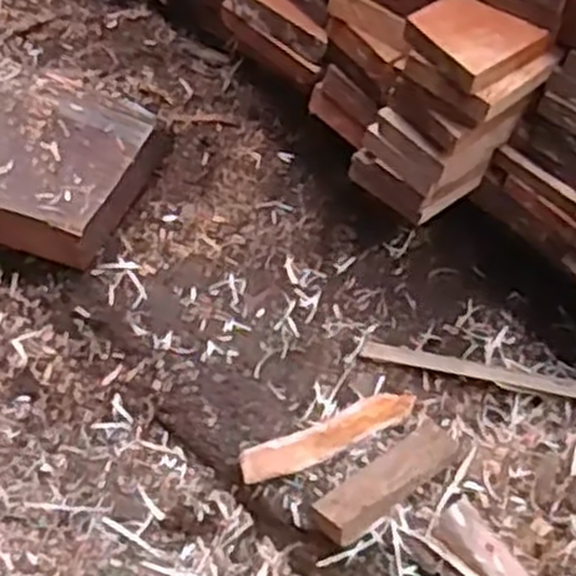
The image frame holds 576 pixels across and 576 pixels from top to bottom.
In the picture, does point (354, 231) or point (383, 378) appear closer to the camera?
point (383, 378)

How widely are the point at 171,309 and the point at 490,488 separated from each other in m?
0.52

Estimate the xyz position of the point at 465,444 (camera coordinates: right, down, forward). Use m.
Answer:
(0.245, 0.215, 1.226)

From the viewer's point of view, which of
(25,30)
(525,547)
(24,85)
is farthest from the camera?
(25,30)

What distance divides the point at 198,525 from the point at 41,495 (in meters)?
0.22

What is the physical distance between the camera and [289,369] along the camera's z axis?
127.3 centimetres

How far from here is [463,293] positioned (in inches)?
53.35

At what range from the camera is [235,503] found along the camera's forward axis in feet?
3.96

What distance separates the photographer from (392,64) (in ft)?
3.57

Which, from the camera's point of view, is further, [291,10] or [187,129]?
[187,129]

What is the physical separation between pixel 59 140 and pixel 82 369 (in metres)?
0.35

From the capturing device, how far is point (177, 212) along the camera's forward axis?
1.42m

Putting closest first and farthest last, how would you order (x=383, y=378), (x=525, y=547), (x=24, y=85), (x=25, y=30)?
(x=525, y=547), (x=383, y=378), (x=24, y=85), (x=25, y=30)

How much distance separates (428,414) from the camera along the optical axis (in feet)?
4.12

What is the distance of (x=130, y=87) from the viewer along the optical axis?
59.87 inches

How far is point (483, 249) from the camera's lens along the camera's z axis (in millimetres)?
1401

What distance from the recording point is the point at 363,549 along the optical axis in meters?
1.13

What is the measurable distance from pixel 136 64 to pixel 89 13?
0.17 m

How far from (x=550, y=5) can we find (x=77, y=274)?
0.78 metres

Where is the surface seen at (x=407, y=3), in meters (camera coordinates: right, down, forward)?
(0.143, -0.343, 1.036)

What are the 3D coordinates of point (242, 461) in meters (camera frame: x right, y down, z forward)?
(-0.060, 0.228, 1.170)

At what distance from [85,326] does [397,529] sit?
21.42 inches

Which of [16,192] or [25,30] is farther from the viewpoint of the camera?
[25,30]
